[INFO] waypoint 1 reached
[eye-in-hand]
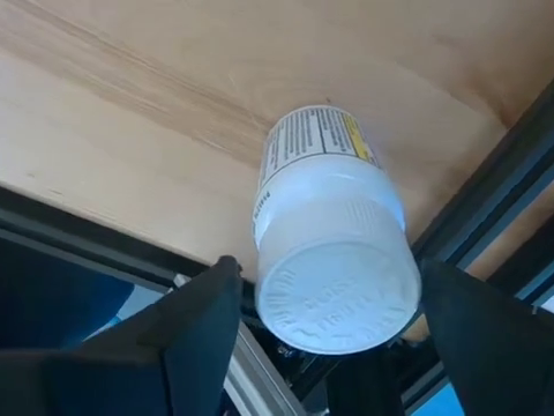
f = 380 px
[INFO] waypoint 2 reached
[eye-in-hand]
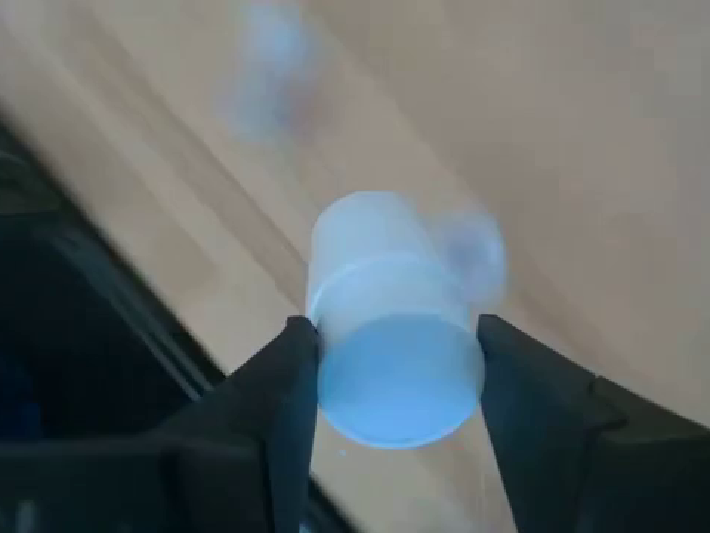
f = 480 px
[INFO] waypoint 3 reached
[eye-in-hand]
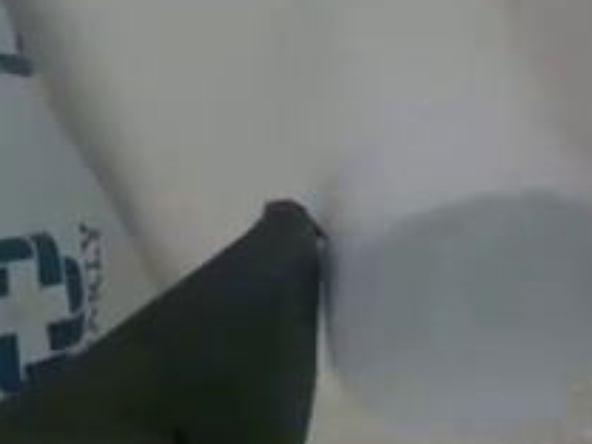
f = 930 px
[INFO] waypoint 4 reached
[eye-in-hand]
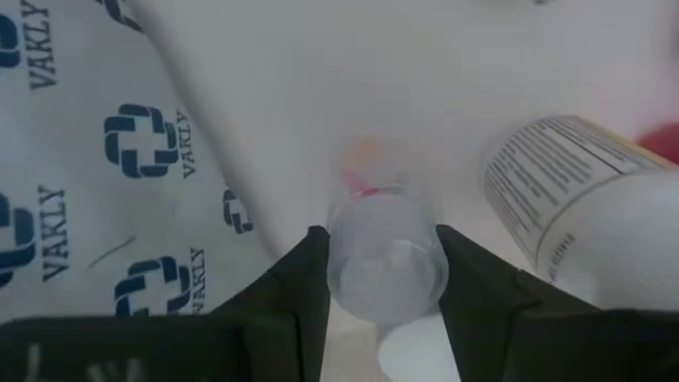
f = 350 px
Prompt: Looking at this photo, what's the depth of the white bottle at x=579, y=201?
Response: 9.7 cm

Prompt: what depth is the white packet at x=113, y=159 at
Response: 10.3 cm

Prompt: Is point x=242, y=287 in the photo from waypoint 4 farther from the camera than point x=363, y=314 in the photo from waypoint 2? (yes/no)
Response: Yes

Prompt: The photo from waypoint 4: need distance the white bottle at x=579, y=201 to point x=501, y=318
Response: 5.6 cm

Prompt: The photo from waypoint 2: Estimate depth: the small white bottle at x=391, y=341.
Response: 8.7 cm

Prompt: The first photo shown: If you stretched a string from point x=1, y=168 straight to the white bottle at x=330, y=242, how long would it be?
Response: 16.5 cm

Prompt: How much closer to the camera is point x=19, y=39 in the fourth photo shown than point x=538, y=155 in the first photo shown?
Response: 5.4 cm

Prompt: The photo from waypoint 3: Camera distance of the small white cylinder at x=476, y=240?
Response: 9.1 cm

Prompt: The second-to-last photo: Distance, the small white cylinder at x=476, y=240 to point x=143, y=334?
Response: 3.4 cm

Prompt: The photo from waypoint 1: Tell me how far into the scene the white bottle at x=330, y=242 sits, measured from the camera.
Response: 8.4 cm

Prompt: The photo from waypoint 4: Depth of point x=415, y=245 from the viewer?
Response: 7.8 cm

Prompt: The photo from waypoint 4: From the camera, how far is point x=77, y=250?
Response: 8.7 cm

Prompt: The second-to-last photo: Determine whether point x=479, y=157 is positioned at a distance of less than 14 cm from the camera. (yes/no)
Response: Yes

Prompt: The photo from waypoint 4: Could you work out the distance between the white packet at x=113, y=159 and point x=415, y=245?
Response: 8.9 cm

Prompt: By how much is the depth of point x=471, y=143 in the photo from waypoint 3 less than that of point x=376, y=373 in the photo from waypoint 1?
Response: 9.5 cm

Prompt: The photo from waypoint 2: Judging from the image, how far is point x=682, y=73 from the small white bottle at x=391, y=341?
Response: 20.5 cm

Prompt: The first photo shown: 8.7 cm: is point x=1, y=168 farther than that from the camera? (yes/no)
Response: Yes

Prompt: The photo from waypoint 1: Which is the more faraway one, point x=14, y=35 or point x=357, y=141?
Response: Point x=14, y=35

